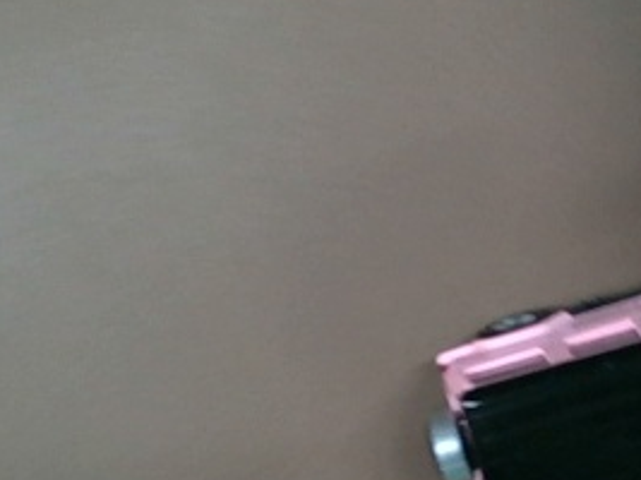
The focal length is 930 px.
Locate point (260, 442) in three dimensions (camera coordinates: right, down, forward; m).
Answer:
(-0.017, 0.060, 0.279)

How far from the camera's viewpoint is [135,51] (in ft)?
0.899

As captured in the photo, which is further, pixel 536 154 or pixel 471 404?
pixel 536 154

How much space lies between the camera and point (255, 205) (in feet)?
0.893

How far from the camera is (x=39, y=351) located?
0.944ft

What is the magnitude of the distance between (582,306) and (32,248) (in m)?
0.159

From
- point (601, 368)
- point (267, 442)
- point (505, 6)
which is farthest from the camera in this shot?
point (267, 442)

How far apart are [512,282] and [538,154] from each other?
3.7 cm

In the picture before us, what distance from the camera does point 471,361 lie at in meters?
0.234

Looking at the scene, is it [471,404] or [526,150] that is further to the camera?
[526,150]

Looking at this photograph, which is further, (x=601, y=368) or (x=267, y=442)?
(x=267, y=442)

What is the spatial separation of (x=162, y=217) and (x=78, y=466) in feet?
0.262

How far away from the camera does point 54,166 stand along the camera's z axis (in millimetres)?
281

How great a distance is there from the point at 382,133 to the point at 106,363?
10.5 centimetres

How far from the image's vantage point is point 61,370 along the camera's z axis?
0.287m

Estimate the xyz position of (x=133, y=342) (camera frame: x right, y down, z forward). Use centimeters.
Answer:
(-5.3, 3.0, 28.2)

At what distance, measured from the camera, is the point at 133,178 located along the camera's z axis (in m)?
0.278

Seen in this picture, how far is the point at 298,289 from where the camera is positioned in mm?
272

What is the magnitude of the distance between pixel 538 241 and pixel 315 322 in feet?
0.225

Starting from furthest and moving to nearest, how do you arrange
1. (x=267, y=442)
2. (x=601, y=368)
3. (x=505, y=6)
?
(x=267, y=442), (x=505, y=6), (x=601, y=368)

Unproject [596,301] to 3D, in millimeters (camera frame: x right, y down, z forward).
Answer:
(78, 17, 256)

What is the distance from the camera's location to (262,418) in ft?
0.912

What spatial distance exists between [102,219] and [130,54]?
0.048 m
